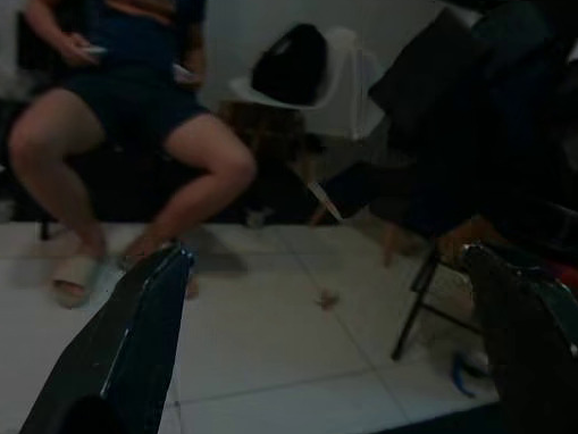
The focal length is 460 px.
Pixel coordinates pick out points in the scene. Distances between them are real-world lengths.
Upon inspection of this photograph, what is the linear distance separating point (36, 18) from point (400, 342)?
1328 millimetres

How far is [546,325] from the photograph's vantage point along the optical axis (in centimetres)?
7.7

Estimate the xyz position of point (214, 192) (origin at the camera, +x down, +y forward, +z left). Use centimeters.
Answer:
(-6.5, 118.4, 19.0)

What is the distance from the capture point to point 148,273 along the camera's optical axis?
9.0 cm

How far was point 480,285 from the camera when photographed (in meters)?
0.10

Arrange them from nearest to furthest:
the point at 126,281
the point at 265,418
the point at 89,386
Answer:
the point at 89,386 → the point at 126,281 → the point at 265,418

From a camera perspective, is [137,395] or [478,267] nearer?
[137,395]

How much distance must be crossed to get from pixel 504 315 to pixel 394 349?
50.61 inches

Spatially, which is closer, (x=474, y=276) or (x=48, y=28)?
(x=474, y=276)

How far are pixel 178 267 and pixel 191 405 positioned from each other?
1.01 meters

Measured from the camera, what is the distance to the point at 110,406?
0.07 metres

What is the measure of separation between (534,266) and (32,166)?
109.1 cm

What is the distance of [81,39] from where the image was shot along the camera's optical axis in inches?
46.23

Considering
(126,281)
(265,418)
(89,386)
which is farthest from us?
(265,418)

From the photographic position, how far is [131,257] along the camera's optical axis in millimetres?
1266

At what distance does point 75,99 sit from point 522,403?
3.830ft

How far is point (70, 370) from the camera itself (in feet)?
0.24

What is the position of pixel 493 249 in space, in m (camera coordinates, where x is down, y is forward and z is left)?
(0.007, 0.100, -0.045)

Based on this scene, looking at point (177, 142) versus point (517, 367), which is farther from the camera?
point (177, 142)

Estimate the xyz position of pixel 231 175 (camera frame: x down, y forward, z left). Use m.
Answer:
(-0.107, 1.171, 0.145)

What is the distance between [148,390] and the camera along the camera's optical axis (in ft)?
0.26

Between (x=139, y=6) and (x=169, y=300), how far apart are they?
4.440 feet

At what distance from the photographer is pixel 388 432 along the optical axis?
3.510 ft
